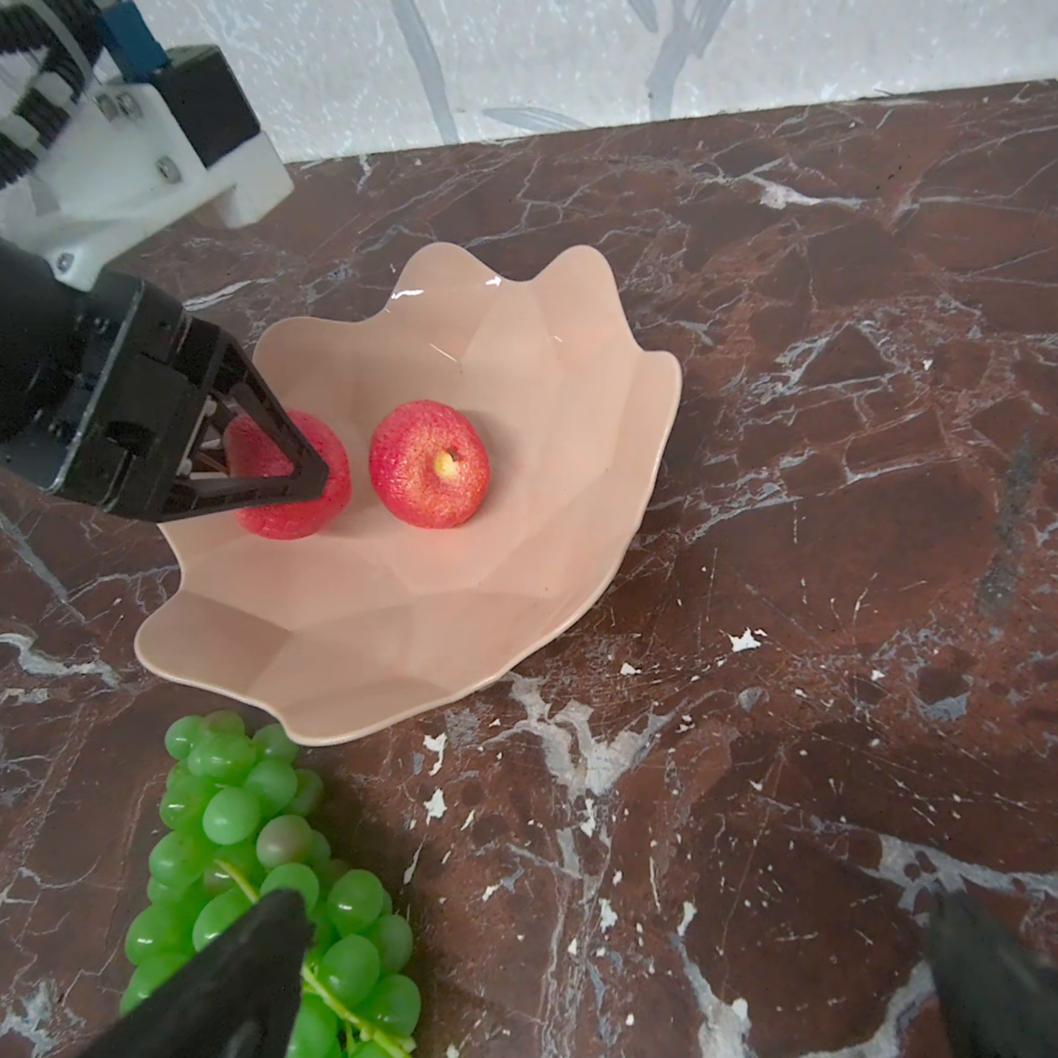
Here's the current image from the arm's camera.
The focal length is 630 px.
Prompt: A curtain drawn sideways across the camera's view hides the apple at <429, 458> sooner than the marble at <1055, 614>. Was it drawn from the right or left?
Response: left

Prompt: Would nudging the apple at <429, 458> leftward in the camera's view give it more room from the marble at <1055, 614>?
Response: yes

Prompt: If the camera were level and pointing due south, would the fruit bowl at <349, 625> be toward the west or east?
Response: east

